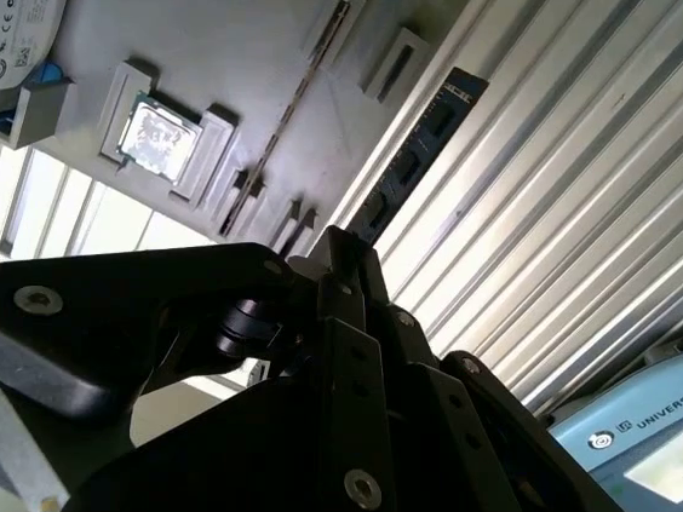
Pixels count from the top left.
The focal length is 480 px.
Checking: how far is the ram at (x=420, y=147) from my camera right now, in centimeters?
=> approx. 14.0 cm
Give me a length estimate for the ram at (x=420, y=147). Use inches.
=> approx. 2.3 in
